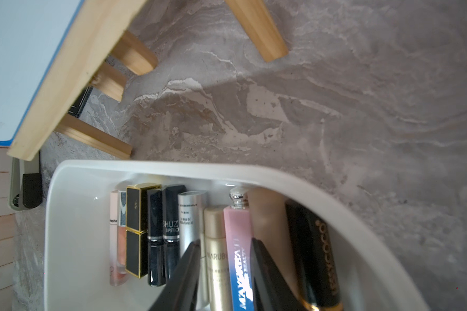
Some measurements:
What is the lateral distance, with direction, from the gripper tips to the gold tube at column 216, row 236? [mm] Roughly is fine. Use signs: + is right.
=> -13
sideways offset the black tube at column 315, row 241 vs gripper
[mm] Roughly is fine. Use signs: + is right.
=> 40
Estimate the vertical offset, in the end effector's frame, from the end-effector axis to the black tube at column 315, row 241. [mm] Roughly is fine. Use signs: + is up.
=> 10
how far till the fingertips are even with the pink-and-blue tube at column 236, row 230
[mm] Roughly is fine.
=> 15
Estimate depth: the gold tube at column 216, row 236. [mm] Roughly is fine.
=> 117
